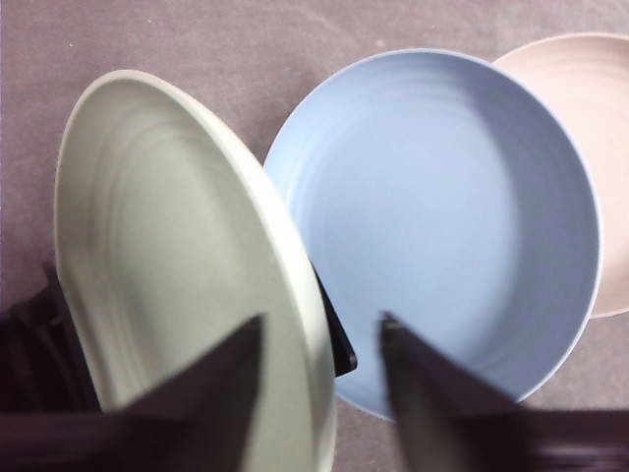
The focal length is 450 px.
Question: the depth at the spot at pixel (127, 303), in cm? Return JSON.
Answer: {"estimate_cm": 22.3}

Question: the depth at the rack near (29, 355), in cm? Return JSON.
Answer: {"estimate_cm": 23.7}

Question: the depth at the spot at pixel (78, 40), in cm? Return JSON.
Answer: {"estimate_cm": 35.2}

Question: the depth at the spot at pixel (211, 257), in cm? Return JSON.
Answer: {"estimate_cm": 17.5}

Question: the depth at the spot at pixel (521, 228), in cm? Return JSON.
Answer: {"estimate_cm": 21.3}

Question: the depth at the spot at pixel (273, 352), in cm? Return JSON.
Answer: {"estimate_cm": 13.6}

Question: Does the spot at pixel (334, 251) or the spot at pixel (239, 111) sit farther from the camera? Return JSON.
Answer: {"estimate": "spot at pixel (239, 111)"}

